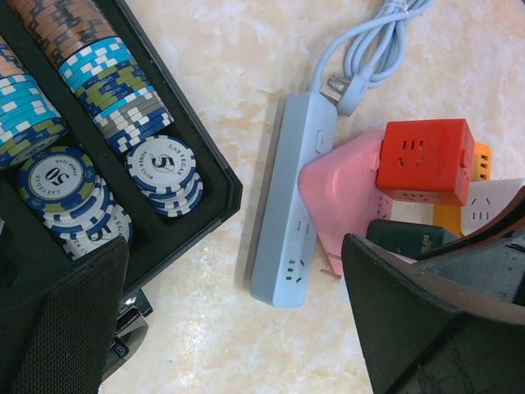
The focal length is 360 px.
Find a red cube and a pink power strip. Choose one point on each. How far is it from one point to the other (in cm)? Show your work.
Red cube: pixel (426, 170), depth: about 27.4 cm
Pink power strip: pixel (343, 199), depth: about 26.5 cm
Difference in the image plane: about 7.1 cm
Depth difference = 27.4 - 26.5 = 0.9 cm
Total distance = sqrt(difference in the image plane^2 + depth difference^2) = sqrt(7.1^2 + 0.9^2) = 7.2 cm
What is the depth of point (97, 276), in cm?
11.0
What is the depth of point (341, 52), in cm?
34.5
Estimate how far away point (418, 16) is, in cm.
39.6
